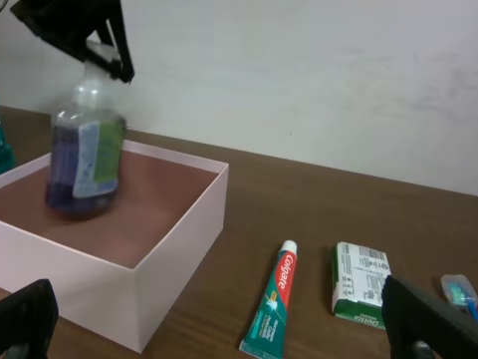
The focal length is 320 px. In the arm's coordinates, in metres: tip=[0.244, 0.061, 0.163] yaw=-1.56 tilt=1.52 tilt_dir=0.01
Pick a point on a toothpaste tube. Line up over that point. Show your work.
Toothpaste tube: at (264, 342)
Spot straight below the gripper: below the picture
Gap right in the picture ≈ 0.053 m
Gap up in the picture ≈ 0.103 m
Picture right, in the arm's axes = (cos(yaw), sin(yaw)) = (cos(-1.56), sin(-1.56)) = (0.011, -1.000)
Picture up, in the arm's axes = (-sin(yaw), cos(yaw)) = (1.000, 0.011)
Move = gap right × picture right + gap up × picture up = 0.053 × (0.011, -1.000) + 0.103 × (1.000, 0.011) = (0.104, -0.052) m
New position = tip + move = (0.244, 0.061) + (0.104, -0.052) = (0.348, 0.009) m
Length of the move = √(0.104² + (-0.052)²) = 0.116 m
Lined up to begin with (within 0.02 m)? 0.116 ≥ 0.02, so no
